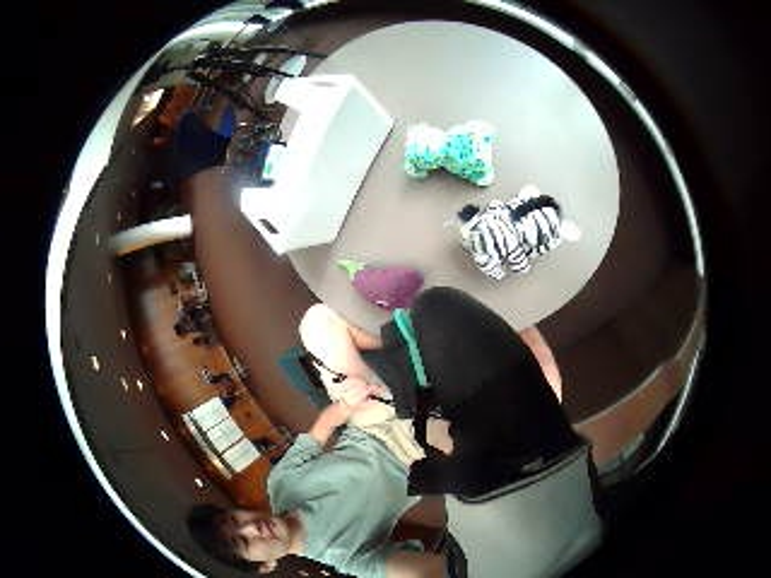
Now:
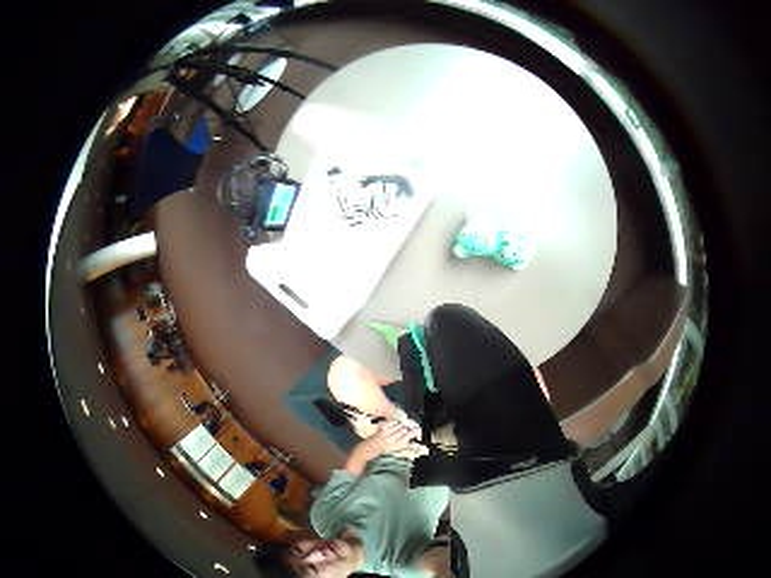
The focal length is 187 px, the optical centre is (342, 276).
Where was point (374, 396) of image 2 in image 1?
[343, 352]
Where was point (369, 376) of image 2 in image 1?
[340, 329]
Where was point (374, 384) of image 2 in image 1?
[345, 339]
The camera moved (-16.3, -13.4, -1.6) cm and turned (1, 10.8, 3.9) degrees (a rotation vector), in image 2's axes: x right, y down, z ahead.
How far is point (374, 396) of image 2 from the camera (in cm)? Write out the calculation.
Match in image 1: (343, 352)
Lens distortion: too large to triangulate
Depth ≈ 47.1 cm
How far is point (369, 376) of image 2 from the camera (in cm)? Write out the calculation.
Match in image 1: (340, 329)
Lens distortion: too large to triangulate
Depth ≈ 48.6 cm
